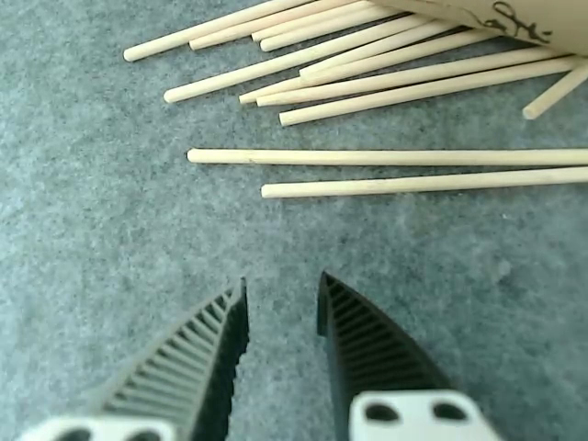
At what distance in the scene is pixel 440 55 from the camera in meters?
0.177

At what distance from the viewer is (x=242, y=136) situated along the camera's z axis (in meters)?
0.179

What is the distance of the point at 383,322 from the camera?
10.4cm

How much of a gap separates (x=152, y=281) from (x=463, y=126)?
0.140 metres

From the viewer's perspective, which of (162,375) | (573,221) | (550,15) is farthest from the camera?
(573,221)

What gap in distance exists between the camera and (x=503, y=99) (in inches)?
6.59

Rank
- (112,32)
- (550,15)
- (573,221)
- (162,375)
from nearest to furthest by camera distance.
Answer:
(162,375) < (550,15) < (573,221) < (112,32)

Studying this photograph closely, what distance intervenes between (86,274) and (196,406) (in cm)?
11.5

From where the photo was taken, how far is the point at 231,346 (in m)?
0.104

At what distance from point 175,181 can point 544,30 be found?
0.147m

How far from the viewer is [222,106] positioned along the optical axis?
18.5 cm

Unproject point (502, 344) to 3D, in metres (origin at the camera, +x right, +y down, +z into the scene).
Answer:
(0.073, 0.042, 0.145)

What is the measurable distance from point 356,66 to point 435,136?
44 millimetres

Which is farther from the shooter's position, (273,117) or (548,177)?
(273,117)

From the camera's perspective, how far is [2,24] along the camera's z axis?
0.713 feet

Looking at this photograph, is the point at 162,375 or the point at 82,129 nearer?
the point at 162,375

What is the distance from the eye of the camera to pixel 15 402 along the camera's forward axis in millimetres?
162

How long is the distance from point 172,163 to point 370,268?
0.096 meters

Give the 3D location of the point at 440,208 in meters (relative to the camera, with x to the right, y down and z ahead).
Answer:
(0.057, -0.005, 0.160)

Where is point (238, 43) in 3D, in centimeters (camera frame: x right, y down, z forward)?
(-2.5, -8.2, 19.2)

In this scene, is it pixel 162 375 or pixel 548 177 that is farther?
pixel 548 177

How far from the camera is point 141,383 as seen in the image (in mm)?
86

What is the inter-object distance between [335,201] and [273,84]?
61mm
